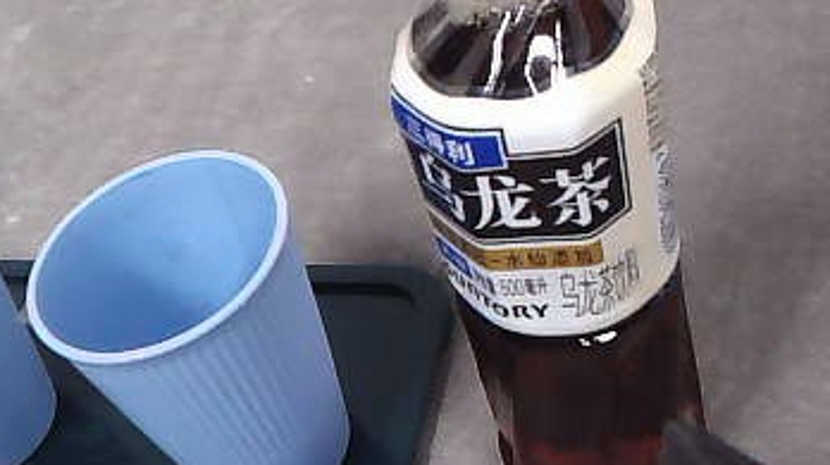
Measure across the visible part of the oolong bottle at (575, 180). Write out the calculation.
Real span ≈ 5.6 cm
Edge pixels: (422, 199), (669, 170)
Span in pixels = √((669 − 422)² + (199 − 170)²) = 249 px
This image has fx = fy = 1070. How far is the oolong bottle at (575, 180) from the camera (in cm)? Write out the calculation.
Distance from the camera = focal length × real span ÷ span in pixels = 1070 × 5.6 ÷ 249 = 24.1 cm
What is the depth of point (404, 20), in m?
0.55
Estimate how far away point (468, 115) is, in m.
0.23
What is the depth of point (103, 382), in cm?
30.5
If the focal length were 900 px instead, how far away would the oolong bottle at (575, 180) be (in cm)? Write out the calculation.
Distance from the camera = focal length × real span ÷ span in pixels = 900 × 5.6 ÷ 249 = 20.2 cm
